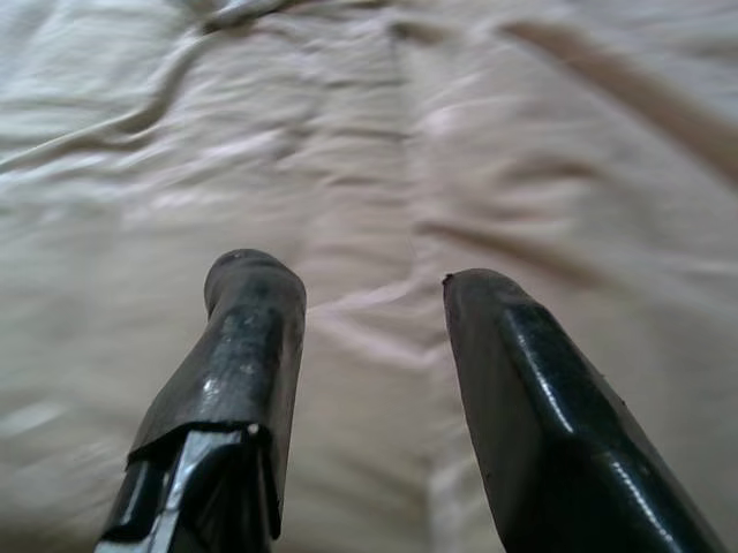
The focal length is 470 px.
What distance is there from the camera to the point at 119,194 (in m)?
0.353

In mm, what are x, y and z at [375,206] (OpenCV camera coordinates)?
(5, -50, 353)

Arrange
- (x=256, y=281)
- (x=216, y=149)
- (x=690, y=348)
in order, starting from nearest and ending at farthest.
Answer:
(x=256, y=281) → (x=690, y=348) → (x=216, y=149)

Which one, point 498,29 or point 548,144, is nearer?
point 548,144

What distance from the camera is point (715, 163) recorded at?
0.723 feet

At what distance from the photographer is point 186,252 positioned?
0.325m

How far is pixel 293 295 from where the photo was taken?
79 millimetres

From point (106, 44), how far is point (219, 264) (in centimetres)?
47.7

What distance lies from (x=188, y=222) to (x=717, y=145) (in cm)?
32.9

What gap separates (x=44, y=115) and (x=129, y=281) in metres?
0.202

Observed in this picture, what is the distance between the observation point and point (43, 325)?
29.0 centimetres

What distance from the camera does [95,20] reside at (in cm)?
46.6

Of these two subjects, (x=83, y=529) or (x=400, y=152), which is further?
(x=400, y=152)

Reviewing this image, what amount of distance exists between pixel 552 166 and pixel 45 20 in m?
0.521

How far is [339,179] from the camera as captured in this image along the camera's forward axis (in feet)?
1.210

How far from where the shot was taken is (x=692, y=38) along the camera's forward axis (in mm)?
277

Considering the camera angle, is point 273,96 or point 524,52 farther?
point 273,96

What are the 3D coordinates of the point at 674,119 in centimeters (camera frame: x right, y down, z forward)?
(16.0, -8.1, 24.0)

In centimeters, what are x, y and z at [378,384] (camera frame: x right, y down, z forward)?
(0.6, 6.7, 27.5)

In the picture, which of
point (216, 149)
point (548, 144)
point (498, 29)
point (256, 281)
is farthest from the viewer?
point (216, 149)

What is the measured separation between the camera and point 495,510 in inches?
3.01

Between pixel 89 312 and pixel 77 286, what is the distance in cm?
2.4

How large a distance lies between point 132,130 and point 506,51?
30.7cm
